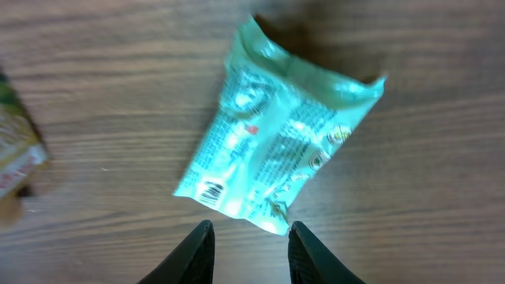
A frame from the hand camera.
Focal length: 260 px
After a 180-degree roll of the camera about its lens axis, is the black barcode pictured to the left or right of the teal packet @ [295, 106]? right
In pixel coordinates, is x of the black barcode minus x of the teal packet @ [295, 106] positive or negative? negative
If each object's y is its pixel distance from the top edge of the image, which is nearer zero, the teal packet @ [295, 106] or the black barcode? the teal packet
